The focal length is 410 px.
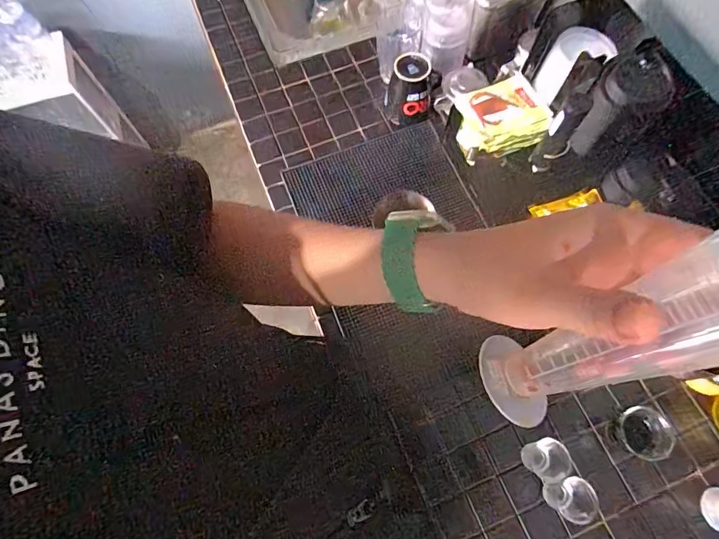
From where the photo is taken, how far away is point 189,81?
1599mm

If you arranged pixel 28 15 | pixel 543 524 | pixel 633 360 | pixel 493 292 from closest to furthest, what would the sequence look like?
pixel 633 360 → pixel 493 292 → pixel 543 524 → pixel 28 15

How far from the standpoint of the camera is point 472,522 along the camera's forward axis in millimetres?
549

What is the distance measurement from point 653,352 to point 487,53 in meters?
0.777

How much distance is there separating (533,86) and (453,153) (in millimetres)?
159

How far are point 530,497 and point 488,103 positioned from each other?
0.561m

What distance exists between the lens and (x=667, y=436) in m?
0.530

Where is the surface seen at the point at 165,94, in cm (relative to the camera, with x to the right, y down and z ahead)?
(-75.8, -68.2, 161.9)

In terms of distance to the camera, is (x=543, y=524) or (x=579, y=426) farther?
(x=579, y=426)

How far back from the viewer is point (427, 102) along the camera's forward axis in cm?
76.0

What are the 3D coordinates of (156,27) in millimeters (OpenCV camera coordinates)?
(-679, -808, 1384)

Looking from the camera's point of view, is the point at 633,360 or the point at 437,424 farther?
the point at 437,424

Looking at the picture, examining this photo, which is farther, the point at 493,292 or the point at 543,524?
the point at 543,524

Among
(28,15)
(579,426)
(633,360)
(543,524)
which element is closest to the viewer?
(633,360)

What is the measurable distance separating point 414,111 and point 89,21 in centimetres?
122.0

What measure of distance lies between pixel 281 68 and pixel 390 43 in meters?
0.233

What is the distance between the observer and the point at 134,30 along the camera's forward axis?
137.6 centimetres

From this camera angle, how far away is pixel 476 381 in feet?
1.978

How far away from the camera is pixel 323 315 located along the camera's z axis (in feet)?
2.130

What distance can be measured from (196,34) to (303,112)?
0.935m

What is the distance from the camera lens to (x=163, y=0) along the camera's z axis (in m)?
1.304

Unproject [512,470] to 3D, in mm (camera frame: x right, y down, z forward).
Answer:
(210, 274, 567)

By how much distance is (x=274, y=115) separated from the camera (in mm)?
805
